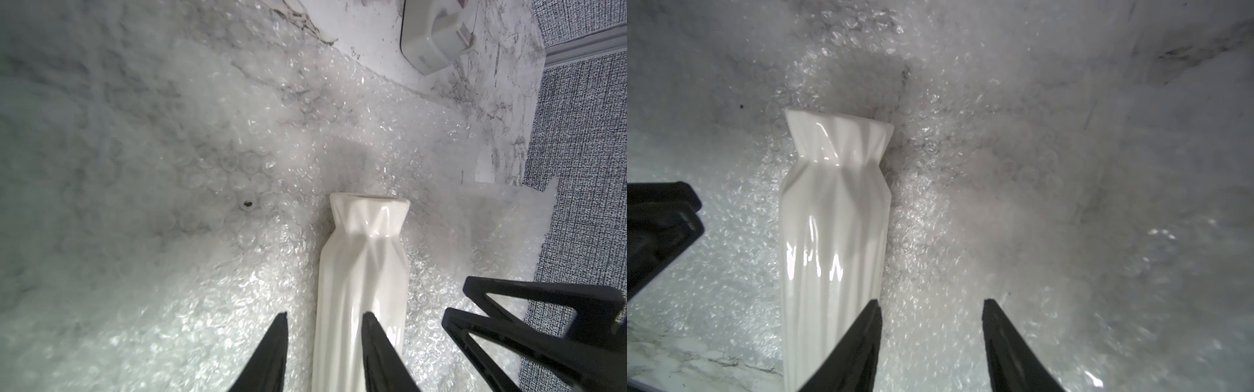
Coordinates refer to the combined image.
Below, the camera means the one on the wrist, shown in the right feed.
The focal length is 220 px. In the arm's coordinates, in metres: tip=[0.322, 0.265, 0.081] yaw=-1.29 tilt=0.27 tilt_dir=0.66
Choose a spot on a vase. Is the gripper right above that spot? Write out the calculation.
Vase: pixel (833, 220)
Going straight down, the gripper lands at: (944, 244)
Error right in the picture ~ -0.055 m
Error up in the picture ~ 0.032 m
Picture right, in the arm's axes = (cos(yaw), sin(yaw)) = (cos(-1.29), sin(-1.29)) = (0.277, -0.961)
Picture up, in the arm's axes = (-sin(yaw), cos(yaw)) = (0.961, 0.277)
Move = error right * picture right + error up * picture up = -0.055 * (0.277, -0.961) + 0.032 * (0.961, 0.277) = (0.016, 0.062) m
Target = tip + move = (0.322, 0.265) + (0.016, 0.062) = (0.338, 0.327) m
Distance to move = sqrt(0.016**2 + 0.062**2) = 0.064 m
Lined up (within 0.02 m)? 0.064 >= 0.02, so no
